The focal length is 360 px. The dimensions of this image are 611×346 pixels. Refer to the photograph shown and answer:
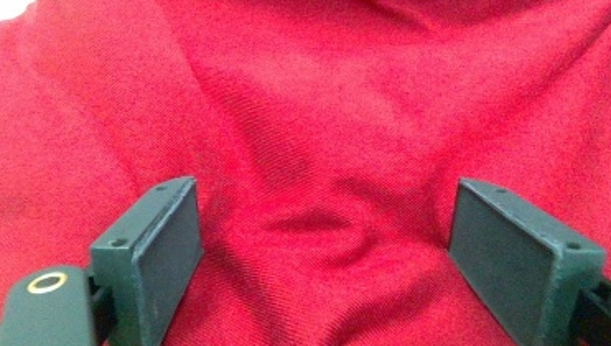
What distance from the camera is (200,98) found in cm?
12.5

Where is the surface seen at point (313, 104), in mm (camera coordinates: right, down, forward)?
(2, -21, 110)

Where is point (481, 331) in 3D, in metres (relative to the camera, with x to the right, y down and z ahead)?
(0.041, 0.037, 0.084)

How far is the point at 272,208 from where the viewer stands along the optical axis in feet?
0.34

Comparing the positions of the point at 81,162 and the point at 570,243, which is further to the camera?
the point at 81,162

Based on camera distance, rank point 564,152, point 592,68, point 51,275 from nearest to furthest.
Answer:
point 51,275 < point 564,152 < point 592,68

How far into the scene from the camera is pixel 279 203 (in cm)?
10.4

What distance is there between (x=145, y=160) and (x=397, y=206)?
0.07 metres

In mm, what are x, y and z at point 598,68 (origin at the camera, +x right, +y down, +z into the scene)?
(103, -37, 128)

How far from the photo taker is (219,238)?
0.324 ft

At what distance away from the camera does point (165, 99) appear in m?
0.12

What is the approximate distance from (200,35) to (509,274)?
126 millimetres

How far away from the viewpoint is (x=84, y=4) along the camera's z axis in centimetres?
12.9

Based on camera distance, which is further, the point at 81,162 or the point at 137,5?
the point at 137,5

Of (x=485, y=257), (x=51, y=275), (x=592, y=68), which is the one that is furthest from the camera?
(x=592, y=68)

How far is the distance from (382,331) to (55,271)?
7.1 cm

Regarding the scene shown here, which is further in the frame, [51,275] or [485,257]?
[485,257]

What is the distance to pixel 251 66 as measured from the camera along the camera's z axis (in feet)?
0.39

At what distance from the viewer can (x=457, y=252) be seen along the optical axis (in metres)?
0.09

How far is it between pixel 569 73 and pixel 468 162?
0.189ft

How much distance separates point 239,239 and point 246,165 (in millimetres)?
24

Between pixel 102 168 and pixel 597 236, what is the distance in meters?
0.13

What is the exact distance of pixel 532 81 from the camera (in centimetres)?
12.3
